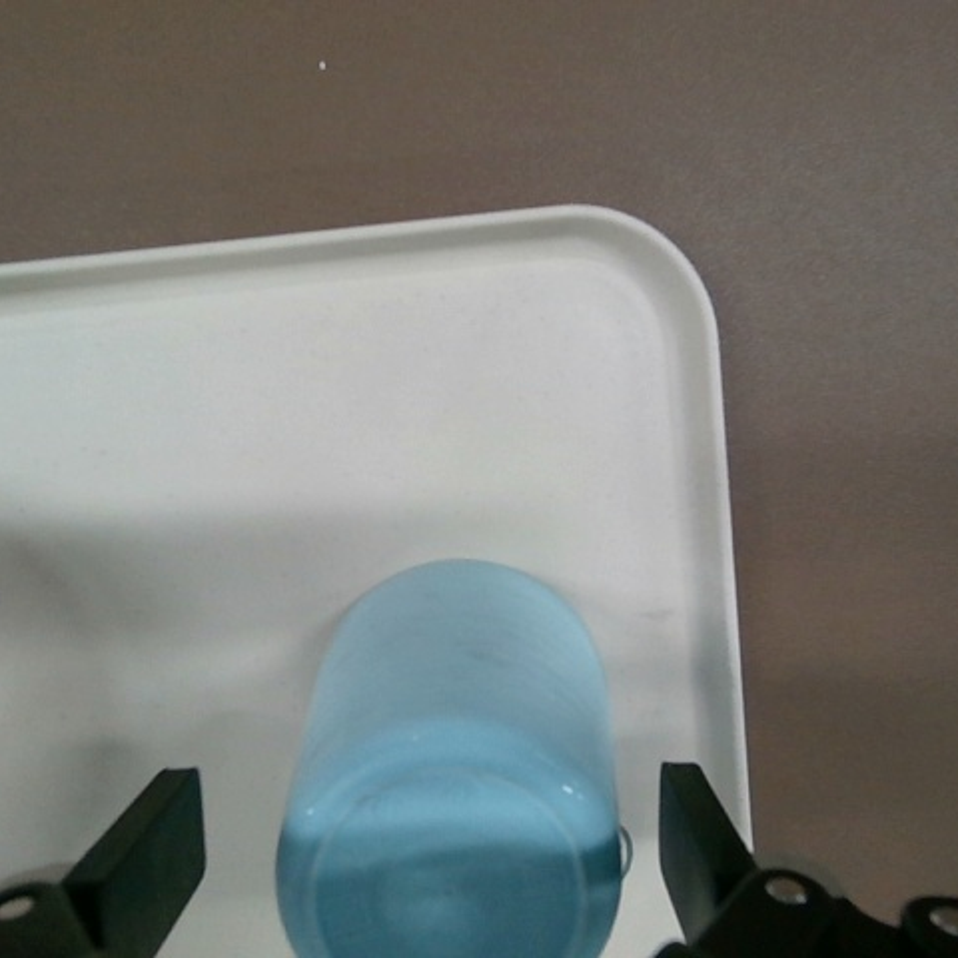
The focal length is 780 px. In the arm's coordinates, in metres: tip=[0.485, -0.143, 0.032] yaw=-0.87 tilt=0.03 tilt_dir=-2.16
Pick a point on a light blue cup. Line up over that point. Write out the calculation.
Light blue cup: at (452, 823)
Going straight down, the gripper lands at: (434, 780)
Error right in the picture ~ 0.006 m
Error up in the picture ~ 0.016 m (as if seen from straight overhead; perspective puts the point's pixel below the landing spot)
Picture right, in the arm's axes = (cos(yaw), sin(yaw)) = (cos(-0.87), sin(-0.87)) = (0.645, -0.764)
Picture up, in the arm's axes = (-sin(yaw), cos(yaw)) = (0.764, 0.645)
Move = error right * picture right + error up * picture up = 0.006 * (0.645, -0.764) + 0.016 * (0.764, 0.645) = (0.016, 0.006) m
New position = tip + move = (0.485, -0.143) + (0.016, 0.006) = (0.501, -0.137) m
Length of the move = sqrt(0.016**2 + 0.006**2) = 0.017 m
Lined up to begin with (within 0.02 m)? 0.017 < 0.02, so yes
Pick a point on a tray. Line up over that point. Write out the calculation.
Tray: at (182, 448)
Going straight down, the gripper lands at: (434, 780)
Error right in the picture ~ -0.064 m
Error up in the picture ~ 0.068 m
Picture right, in the arm's axes = (cos(yaw), sin(yaw)) = (cos(-0.87), sin(-0.87)) = (0.645, -0.764)
Picture up, in the arm's axes = (-sin(yaw), cos(yaw)) = (0.764, 0.645)
Move = error right * picture right + error up * picture up = -0.064 * (0.645, -0.764) + 0.068 * (0.764, 0.645) = (0.011, 0.093) m
New position = tip + move = (0.485, -0.143) + (0.011, 0.093) = (0.496, -0.050) m
Length of the move = sqrt(0.011**2 + 0.093**2) = 0.094 m
Lined up to begin with (within 0.02 m)? 0.094 >= 0.02, so no
